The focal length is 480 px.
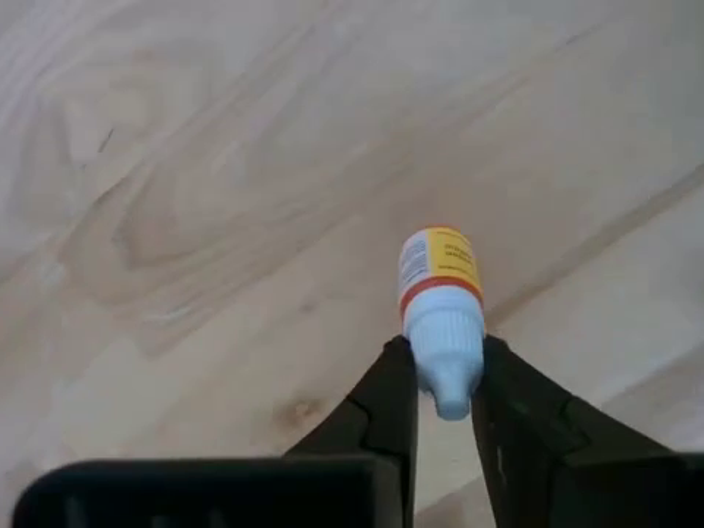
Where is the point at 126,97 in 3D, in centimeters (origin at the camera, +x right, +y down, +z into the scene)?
(-6.2, -4.6, 13.8)

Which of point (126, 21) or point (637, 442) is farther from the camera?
point (126, 21)

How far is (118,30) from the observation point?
0.441ft

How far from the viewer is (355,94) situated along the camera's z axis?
0.430 feet

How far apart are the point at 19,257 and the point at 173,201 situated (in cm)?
5.2

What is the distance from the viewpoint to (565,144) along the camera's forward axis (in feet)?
0.42

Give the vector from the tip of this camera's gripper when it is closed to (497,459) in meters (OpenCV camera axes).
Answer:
(0.005, 0.013, -0.030)

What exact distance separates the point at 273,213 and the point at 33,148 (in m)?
0.07

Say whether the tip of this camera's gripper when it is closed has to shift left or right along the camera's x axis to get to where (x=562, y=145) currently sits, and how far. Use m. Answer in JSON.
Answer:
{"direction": "right", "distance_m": 0.039}

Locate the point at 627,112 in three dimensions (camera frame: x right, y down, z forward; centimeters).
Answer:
(7.6, -4.2, 12.4)

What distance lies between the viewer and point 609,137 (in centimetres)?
12.6

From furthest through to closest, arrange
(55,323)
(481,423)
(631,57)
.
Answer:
1. (55,323)
2. (631,57)
3. (481,423)

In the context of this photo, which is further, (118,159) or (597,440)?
(118,159)

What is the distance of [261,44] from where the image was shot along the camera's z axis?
0.13m

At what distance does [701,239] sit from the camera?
129 millimetres

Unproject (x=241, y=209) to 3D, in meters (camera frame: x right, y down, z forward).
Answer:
(-0.032, -0.016, 0.141)

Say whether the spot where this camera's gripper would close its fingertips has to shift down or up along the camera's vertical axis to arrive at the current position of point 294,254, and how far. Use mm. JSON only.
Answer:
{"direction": "up", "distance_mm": 23}

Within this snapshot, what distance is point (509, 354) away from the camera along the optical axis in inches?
3.64

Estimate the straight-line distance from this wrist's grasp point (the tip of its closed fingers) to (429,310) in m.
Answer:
0.01

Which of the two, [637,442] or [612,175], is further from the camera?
[612,175]

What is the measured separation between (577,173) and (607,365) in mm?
60

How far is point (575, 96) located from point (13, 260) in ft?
0.56

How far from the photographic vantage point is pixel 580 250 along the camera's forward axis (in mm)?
133

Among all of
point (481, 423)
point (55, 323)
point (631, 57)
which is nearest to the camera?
point (481, 423)

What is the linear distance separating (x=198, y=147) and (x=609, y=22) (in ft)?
0.39

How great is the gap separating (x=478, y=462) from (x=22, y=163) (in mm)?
166

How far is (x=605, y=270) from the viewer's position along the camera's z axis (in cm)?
13.4
